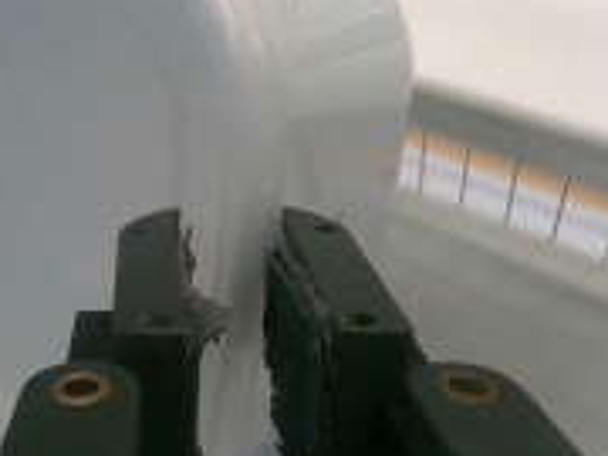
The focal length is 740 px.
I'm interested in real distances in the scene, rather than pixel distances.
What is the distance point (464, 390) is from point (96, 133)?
77mm

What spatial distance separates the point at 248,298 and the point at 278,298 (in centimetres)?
1.5

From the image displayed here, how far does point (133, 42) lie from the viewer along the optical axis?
0.10 metres

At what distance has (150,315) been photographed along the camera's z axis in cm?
7.7

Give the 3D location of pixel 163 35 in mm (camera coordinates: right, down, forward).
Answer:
(-19, -27, 100)

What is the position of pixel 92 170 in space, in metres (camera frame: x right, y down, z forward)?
(-0.038, -0.010, 0.128)

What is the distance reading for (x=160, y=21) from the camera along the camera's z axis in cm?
9.9

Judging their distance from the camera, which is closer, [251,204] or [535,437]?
[535,437]

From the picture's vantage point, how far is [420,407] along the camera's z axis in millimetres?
71

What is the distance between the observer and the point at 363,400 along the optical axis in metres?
0.08

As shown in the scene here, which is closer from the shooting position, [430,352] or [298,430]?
[298,430]

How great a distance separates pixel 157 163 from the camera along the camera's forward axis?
11.3 cm

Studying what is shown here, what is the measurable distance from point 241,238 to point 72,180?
0.05 m

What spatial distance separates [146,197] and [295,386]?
47mm

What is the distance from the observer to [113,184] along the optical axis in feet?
0.41

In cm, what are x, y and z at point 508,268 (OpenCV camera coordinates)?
(10.1, 2.1, 39.8)

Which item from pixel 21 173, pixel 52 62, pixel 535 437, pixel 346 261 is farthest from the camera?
pixel 21 173

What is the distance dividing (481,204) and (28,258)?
12.91 inches

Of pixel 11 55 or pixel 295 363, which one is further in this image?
pixel 11 55

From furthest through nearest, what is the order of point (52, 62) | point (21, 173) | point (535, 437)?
point (21, 173) > point (52, 62) > point (535, 437)

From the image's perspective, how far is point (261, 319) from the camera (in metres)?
0.11

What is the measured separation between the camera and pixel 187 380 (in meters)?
0.07
